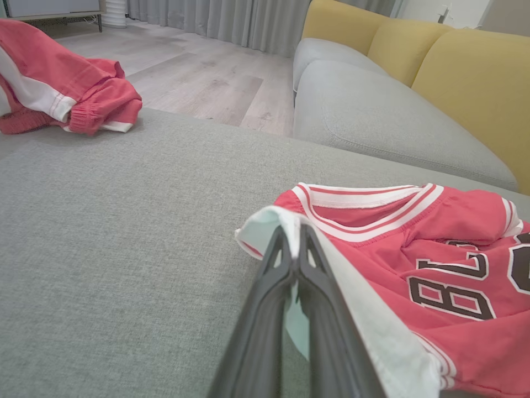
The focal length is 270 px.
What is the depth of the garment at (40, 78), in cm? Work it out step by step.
Physical size ≈ 10.4 cm
Opposite edges: (40, 126), (41, 31)
Apparent size = √((41 - 40)² + (126 - 31)²) = 95 px
Distance from the camera = focal length · physical size / apparent size = 270 · 10.4 / 95 = 29.6 cm
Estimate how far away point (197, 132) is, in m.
0.374
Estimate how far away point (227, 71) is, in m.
2.141
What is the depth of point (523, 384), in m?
0.174
